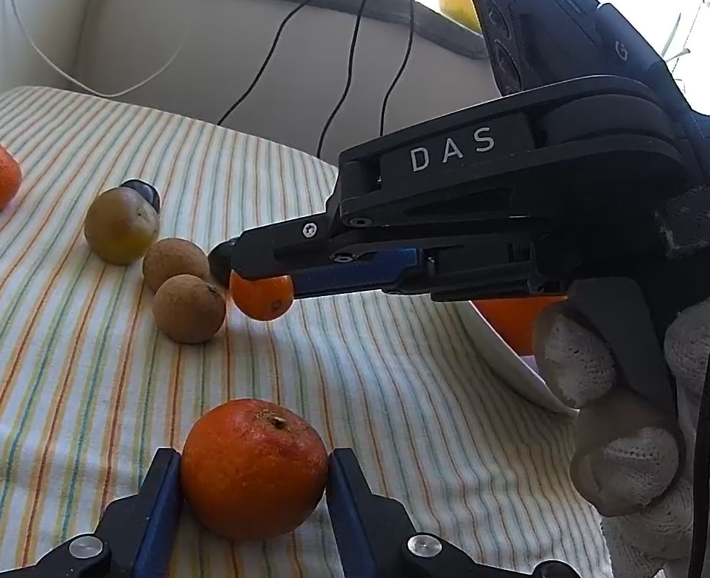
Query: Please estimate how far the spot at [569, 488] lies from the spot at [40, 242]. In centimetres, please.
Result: 28.8 cm
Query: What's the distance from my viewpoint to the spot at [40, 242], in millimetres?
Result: 165 mm
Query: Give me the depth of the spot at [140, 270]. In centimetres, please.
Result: 18.2 cm
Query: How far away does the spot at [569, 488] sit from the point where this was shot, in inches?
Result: 8.1 in
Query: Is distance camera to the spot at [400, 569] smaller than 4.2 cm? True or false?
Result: false
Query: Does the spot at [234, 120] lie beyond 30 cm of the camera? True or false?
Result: true
